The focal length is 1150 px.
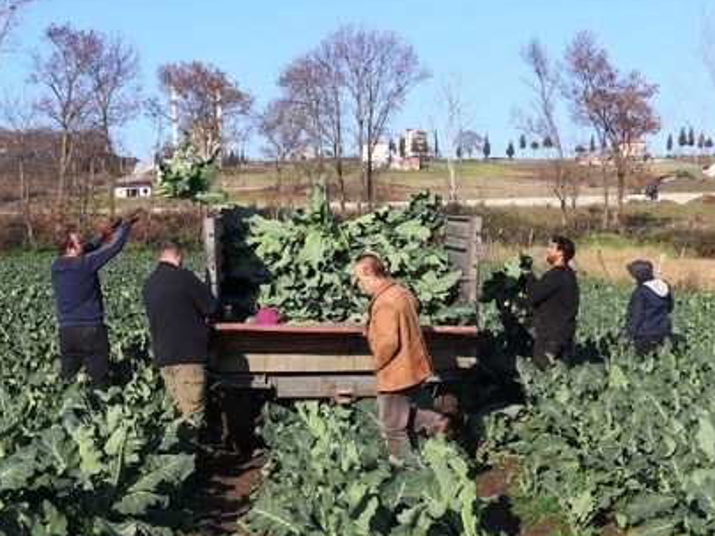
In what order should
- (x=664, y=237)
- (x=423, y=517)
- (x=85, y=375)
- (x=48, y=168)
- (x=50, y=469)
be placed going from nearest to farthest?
(x=423, y=517)
(x=50, y=469)
(x=85, y=375)
(x=664, y=237)
(x=48, y=168)

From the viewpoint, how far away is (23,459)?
6539mm

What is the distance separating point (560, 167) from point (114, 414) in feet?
185

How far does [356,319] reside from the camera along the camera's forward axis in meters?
9.68

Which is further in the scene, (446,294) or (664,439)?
(446,294)

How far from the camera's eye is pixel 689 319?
1790 centimetres

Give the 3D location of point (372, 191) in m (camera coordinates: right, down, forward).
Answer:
(0.86, -4.35, 65.91)

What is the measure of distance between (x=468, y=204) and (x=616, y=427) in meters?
56.2

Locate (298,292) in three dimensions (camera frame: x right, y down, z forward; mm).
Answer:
(-503, 211, 9781)

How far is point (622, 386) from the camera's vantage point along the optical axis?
9.17 m

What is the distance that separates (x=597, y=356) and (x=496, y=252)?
3174 cm

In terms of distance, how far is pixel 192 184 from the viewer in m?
10.7

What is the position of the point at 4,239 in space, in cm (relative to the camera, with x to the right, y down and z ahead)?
(-1532, -123, 5007)

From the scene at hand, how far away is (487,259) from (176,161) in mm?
31818

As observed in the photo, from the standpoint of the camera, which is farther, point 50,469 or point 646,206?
point 646,206

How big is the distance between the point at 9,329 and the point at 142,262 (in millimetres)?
23467

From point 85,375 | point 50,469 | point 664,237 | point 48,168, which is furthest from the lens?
point 48,168

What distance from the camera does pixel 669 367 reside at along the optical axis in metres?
10.2

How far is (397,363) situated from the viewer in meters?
8.10

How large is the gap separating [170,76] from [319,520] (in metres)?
63.1

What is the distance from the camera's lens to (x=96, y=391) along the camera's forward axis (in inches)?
352

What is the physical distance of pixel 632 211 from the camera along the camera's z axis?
218 feet
